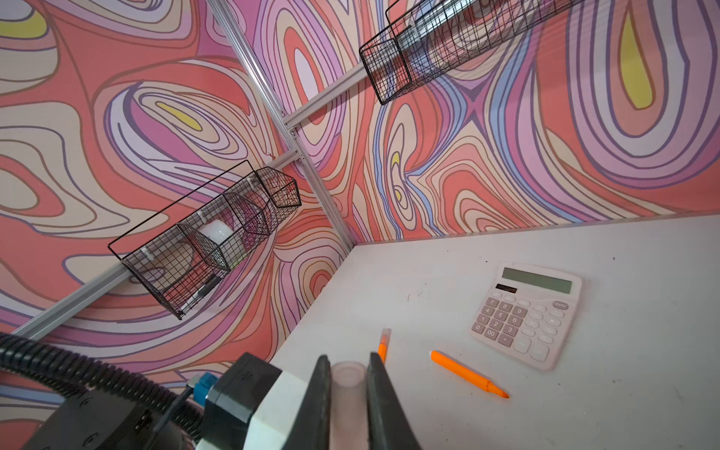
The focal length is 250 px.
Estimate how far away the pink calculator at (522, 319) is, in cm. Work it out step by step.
True span ≈ 14.7 cm
Edges: (508, 355), (544, 268)
Span in pixels = √((544 - 508)² + (355 - 268)²) = 94 px
Distance = focal length · true span / span in pixels = 250 · 14.7 / 94 = 39.1 cm
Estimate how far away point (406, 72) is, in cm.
52.4
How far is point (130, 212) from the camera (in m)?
0.533
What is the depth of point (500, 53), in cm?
46.6
